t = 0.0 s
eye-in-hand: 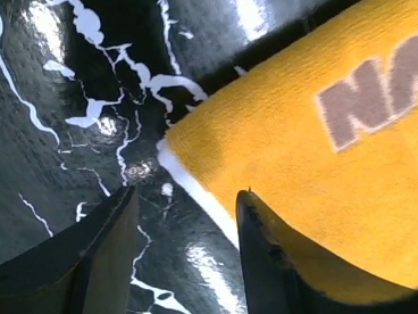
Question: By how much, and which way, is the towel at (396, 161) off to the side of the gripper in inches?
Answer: right 3.5 inches

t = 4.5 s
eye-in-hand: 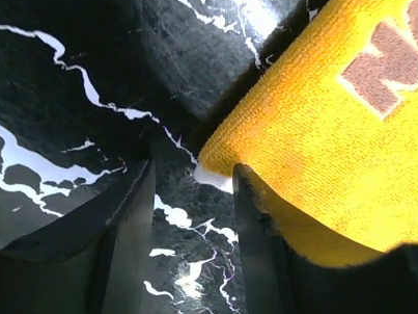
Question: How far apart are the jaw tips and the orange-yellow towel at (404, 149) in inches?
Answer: 3.6 inches

